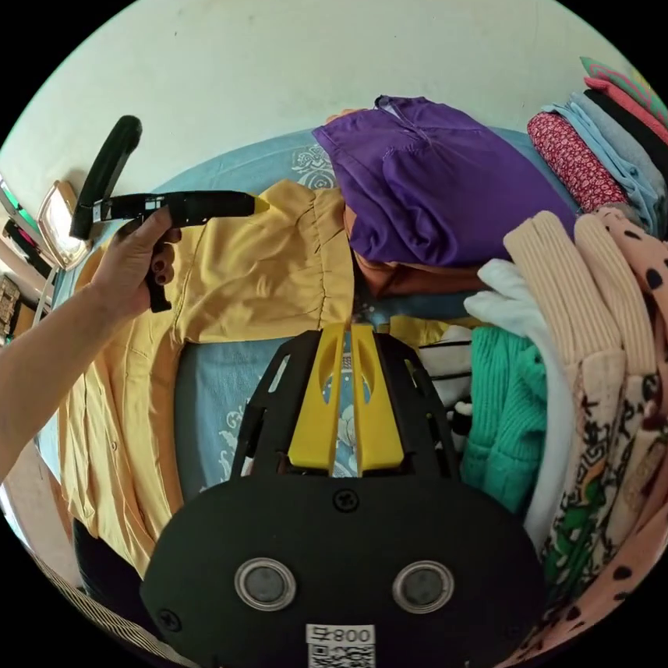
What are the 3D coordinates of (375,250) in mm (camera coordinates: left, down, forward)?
(-36, -74, 184)

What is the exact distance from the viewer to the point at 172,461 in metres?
0.218

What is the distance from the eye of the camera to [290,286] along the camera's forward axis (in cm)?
26.9

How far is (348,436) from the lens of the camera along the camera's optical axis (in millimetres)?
204

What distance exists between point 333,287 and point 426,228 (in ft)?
0.397

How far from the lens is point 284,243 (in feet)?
0.898

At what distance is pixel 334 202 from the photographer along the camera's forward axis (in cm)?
25.3

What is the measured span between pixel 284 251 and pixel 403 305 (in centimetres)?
16.8

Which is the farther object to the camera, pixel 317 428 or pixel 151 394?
pixel 151 394

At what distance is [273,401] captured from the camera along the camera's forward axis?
0.077 m

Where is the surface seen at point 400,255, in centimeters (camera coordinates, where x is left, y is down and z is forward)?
(-5.8, -6.9, 17.9)

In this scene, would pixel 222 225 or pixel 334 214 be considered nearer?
pixel 334 214

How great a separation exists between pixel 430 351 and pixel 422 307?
0.308 feet

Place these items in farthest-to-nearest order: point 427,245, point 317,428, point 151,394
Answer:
point 151,394 → point 427,245 → point 317,428

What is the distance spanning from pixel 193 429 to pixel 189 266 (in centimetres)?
26.0

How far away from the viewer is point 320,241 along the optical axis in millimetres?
263

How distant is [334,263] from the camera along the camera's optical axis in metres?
0.251

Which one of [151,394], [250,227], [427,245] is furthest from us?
[250,227]

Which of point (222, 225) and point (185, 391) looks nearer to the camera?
point (185, 391)

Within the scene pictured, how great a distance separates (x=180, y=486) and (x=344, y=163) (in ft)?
1.603

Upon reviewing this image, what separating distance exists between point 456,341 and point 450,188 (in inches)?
6.37

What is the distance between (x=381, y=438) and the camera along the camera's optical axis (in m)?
0.065

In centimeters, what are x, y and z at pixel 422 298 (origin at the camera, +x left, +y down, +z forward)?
(-10.2, -4.0, 23.7)
